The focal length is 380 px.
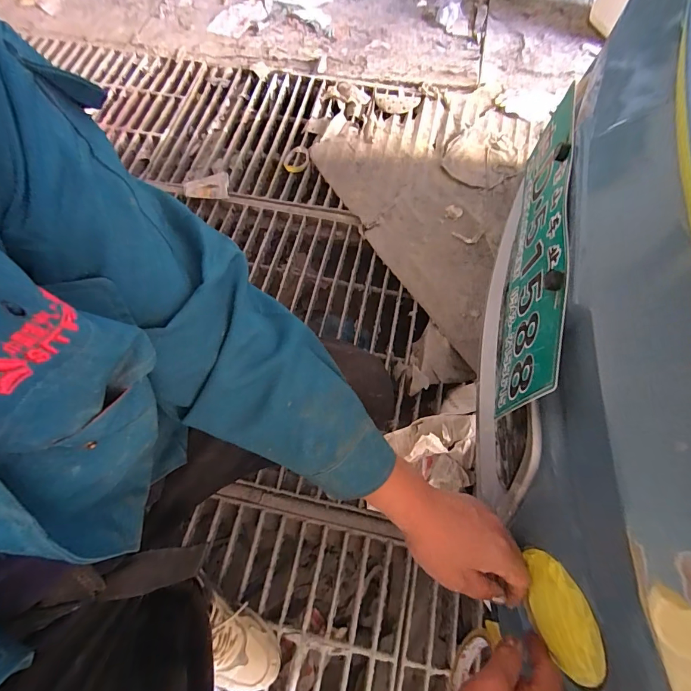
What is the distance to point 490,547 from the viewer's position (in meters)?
0.358

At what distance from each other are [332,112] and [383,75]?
25.5 centimetres

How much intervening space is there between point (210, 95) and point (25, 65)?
4.344 ft

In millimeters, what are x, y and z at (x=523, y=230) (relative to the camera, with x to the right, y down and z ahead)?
(258, -166, 545)

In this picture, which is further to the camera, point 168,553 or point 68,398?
point 168,553

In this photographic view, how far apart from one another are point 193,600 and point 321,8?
1863 mm

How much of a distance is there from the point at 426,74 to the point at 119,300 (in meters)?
1.400

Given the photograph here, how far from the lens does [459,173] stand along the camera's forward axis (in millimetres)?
1070

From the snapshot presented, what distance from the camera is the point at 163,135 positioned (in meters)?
1.177

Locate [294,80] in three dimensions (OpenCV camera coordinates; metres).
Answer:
(-0.171, -0.886, 1.257)

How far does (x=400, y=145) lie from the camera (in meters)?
1.124

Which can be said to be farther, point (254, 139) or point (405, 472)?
point (254, 139)

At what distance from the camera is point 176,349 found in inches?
10.43

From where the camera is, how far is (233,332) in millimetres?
309

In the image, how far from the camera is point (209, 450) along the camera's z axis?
41.4 centimetres

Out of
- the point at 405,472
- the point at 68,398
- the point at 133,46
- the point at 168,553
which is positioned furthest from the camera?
the point at 133,46

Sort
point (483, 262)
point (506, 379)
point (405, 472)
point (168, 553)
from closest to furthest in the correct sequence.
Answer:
1. point (168, 553)
2. point (405, 472)
3. point (506, 379)
4. point (483, 262)

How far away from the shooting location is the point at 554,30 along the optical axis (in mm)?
1362

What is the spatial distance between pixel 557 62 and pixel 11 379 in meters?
1.752

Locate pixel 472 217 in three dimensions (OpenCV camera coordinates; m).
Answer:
(0.343, -0.346, 1.012)

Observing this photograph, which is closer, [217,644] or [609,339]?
[609,339]

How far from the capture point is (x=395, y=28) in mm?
1385

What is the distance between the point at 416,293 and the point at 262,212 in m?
0.492
